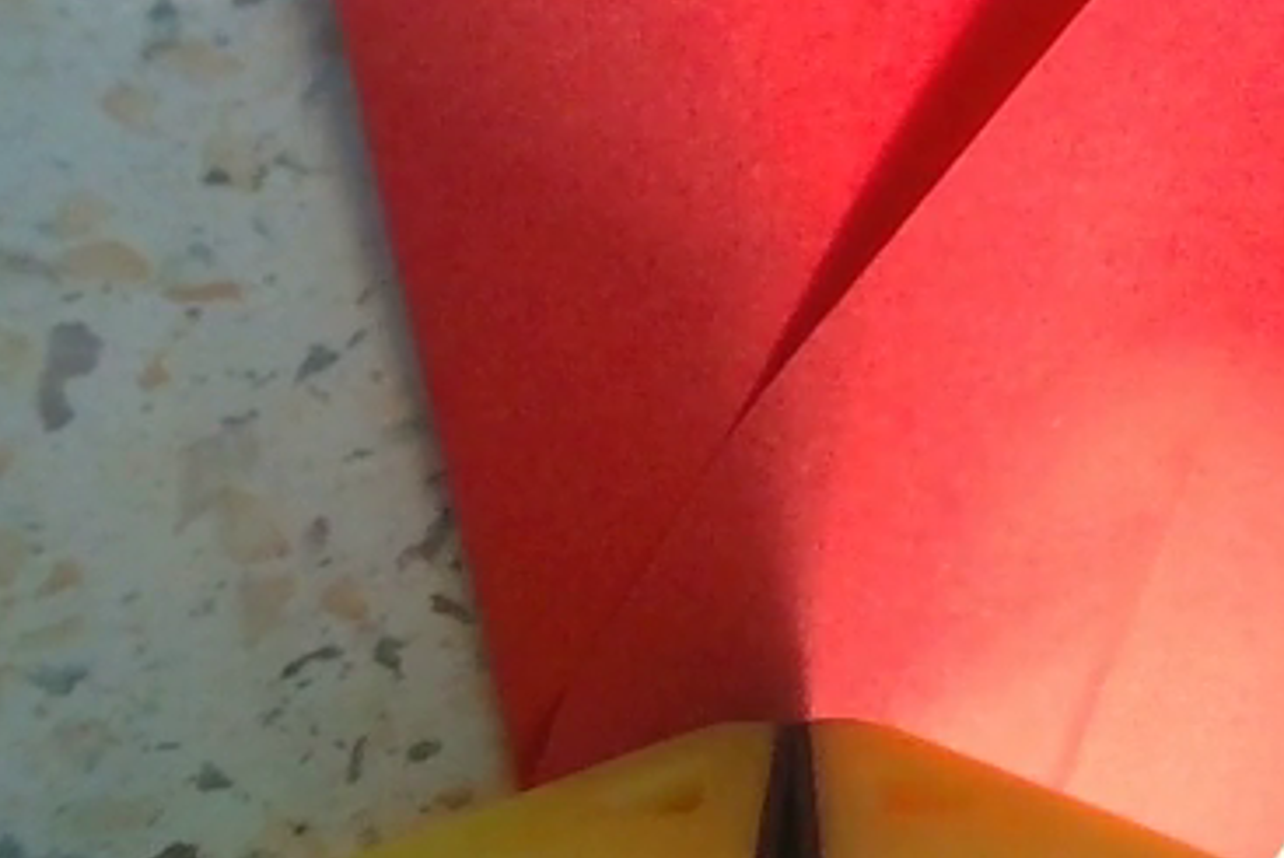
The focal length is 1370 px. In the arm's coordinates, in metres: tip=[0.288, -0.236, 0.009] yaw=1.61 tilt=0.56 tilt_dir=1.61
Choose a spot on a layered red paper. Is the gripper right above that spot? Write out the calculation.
Layered red paper: at (974, 64)
Spot straight below the gripper: (781, 774)
Offset right in the picture ≈ 0.013 m
Offset up in the picture ≈ 0.049 m
Picture right, in the arm's axes = (cos(yaw), sin(yaw)) = (cos(1.61), sin(1.61)) = (-0.039, 0.999)
Picture up, in the arm's axes = (-sin(yaw), cos(yaw)) = (-0.999, -0.039)
Move = offset right * picture right + offset up * picture up = 0.013 * (-0.039, 0.999) + 0.049 * (-0.999, -0.039) = (-0.049, 0.011) m
Target = tip + move = (0.288, -0.236) + (-0.049, 0.011) = (0.239, -0.225) m
Length of the move = sqrt((-0.049)^2 + 0.011^2) = 0.050 m
Lined up (within 0.02 m)? 0.050 >= 0.02, so no
